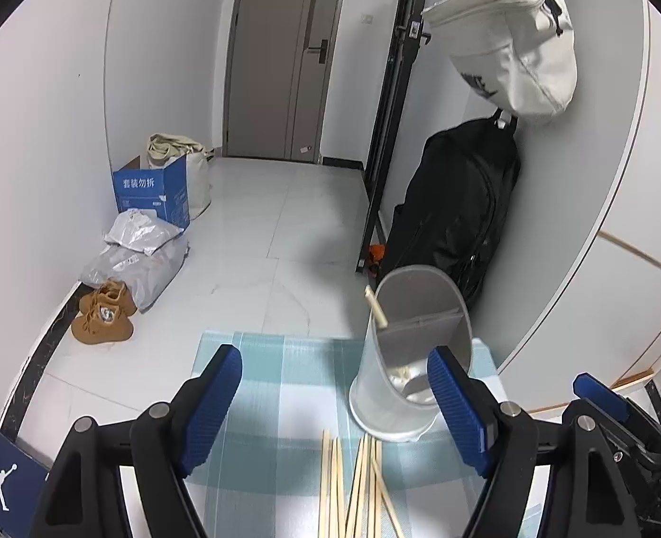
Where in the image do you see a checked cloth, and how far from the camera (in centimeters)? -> (277, 380), 35 cm
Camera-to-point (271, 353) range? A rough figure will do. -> 39 cm
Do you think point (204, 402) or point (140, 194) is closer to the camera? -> point (204, 402)
